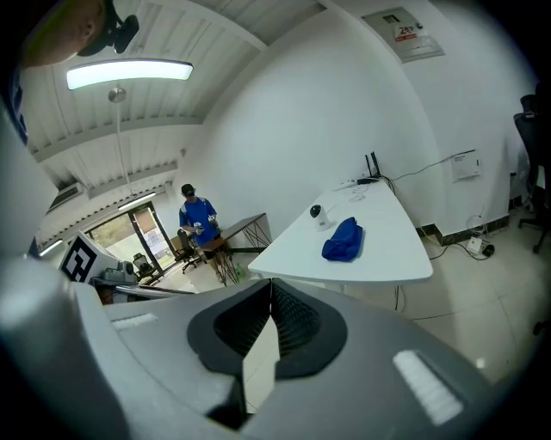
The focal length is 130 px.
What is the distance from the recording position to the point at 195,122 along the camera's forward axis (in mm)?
1818

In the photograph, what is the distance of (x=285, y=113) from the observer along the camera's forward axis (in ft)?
3.867

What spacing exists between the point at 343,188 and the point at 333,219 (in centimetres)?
65.2

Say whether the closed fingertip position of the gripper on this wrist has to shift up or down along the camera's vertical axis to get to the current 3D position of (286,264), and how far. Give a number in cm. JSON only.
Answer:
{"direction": "down", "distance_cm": 11.1}

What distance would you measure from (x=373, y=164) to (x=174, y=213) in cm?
540.3

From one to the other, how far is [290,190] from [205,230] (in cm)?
127.0

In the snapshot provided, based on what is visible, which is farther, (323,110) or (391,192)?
(323,110)

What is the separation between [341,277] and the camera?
0.270 m

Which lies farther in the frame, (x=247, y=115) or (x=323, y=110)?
(x=247, y=115)

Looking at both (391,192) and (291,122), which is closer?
(391,192)

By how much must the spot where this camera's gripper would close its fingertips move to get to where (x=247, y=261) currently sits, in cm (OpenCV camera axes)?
(-47.1, 77.3, 215.2)

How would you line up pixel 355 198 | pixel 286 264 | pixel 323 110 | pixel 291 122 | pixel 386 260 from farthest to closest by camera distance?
pixel 291 122 → pixel 323 110 → pixel 355 198 → pixel 286 264 → pixel 386 260

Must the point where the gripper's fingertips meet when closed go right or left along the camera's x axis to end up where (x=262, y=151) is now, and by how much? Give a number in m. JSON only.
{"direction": "left", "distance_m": 0.141}

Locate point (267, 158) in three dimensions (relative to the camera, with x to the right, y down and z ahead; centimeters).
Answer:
(-8.2, -71.7, 153.7)

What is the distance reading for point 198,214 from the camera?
1.638 m

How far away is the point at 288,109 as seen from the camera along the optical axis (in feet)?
3.748

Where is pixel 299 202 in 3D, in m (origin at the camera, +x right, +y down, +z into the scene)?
(0.306, -0.168, 1.559)

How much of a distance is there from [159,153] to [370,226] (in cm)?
364.0

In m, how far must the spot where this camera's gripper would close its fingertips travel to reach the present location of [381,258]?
0.304

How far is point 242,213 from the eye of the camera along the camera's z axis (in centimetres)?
221.0

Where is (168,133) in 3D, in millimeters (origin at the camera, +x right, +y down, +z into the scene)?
(-1939, -1519, 1755)

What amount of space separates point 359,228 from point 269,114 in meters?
1.539

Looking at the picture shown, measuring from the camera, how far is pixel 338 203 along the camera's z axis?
30.67 inches

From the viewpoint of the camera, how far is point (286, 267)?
1.335ft

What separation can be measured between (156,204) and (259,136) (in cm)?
456.6

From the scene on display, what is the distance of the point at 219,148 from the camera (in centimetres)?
190.1

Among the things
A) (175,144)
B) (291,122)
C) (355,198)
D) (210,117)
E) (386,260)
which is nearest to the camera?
(386,260)
